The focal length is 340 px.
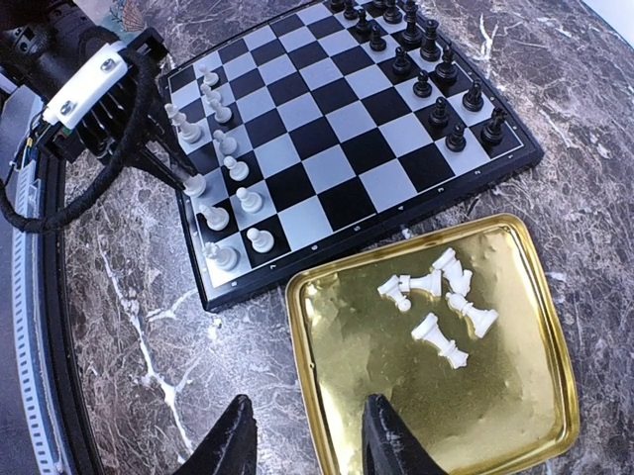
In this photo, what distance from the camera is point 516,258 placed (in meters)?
0.21

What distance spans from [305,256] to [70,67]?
0.634 feet

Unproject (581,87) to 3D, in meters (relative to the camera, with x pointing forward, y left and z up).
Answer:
(0.230, -0.264, 0.145)

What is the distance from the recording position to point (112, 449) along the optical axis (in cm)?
23.6

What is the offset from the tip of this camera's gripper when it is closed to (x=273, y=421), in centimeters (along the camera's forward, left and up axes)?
(12.3, 2.5, -7.8)

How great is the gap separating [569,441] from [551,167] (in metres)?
0.20

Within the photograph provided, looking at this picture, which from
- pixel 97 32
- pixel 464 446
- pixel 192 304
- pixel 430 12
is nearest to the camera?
pixel 97 32

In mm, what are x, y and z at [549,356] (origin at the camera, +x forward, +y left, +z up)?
(181, -164, -81)

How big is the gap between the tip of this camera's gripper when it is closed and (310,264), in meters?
0.14

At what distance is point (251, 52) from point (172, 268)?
8.94 inches

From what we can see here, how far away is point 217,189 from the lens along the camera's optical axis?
266 mm

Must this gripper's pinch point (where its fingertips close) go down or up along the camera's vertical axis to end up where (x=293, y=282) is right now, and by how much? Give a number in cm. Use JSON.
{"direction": "up", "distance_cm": 2.2}

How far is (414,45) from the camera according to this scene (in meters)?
0.27

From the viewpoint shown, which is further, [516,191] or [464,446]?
[516,191]

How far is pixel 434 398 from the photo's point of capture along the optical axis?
0.20m

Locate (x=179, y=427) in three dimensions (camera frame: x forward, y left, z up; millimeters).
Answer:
(230, 103, -152)

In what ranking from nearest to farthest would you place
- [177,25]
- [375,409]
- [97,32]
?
[375,409]
[97,32]
[177,25]

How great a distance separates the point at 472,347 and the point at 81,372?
1.132 feet

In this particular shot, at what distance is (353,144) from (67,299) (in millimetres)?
325

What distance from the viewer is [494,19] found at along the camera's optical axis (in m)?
0.28

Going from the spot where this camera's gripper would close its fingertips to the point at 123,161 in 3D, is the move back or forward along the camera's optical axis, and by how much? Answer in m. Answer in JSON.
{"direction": "forward", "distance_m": 0.023}

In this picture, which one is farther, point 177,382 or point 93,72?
point 177,382

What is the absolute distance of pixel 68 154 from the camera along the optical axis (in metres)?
0.16

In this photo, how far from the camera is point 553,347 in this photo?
18.1 cm

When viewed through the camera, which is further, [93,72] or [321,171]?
[321,171]

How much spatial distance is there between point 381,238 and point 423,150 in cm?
7.2

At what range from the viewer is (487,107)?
23.0cm
